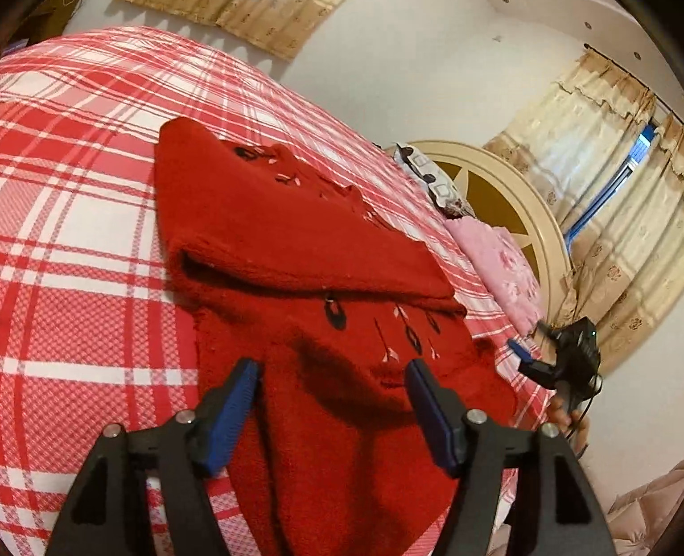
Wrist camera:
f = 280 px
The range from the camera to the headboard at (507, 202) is 1.318 m.
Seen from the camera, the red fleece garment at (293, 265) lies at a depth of 0.166 m.
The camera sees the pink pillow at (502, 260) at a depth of 0.966 m.
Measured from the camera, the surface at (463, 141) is 1.564 m away.
